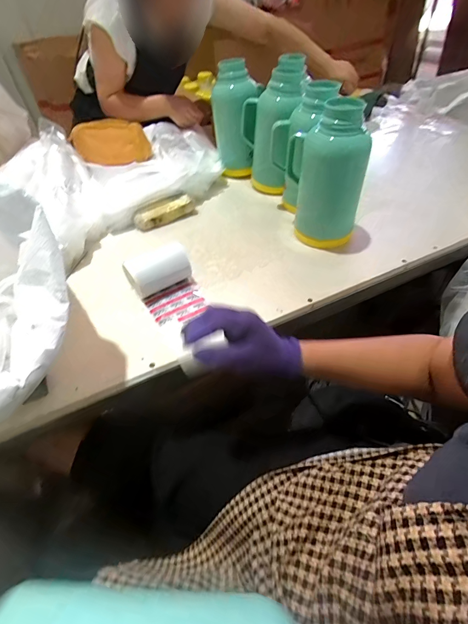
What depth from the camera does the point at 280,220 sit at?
0.784 meters

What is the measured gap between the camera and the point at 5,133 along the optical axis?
81.1cm

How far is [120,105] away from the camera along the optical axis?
0.995 m

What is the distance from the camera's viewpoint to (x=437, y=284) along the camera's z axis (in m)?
1.227

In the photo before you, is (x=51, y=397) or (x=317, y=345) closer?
(x=317, y=345)

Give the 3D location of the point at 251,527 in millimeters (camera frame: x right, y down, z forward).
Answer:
(25, 308, 458)

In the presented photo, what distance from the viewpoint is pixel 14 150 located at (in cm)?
84.5

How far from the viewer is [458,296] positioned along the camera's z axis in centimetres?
68.3

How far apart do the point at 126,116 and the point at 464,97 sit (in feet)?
4.134

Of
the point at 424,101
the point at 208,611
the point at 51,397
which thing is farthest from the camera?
the point at 424,101

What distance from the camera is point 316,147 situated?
58.0 cm

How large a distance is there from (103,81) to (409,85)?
3.875 ft

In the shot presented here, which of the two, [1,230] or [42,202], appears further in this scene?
[42,202]

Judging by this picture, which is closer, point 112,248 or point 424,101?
point 112,248

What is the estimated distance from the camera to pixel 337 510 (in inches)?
14.68

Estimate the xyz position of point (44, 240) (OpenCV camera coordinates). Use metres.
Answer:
(-0.233, -0.088, 0.393)

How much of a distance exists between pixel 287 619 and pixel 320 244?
61.2cm

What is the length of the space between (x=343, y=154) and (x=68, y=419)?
26.53 inches

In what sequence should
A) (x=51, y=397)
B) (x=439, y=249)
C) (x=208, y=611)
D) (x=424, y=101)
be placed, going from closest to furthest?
(x=208, y=611) < (x=51, y=397) < (x=439, y=249) < (x=424, y=101)

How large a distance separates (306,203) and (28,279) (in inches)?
20.68

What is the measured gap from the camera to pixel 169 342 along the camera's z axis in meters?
0.560

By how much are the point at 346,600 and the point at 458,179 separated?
3.717 feet

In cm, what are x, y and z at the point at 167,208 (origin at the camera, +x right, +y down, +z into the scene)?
(-16.0, -25.1, 77.6)
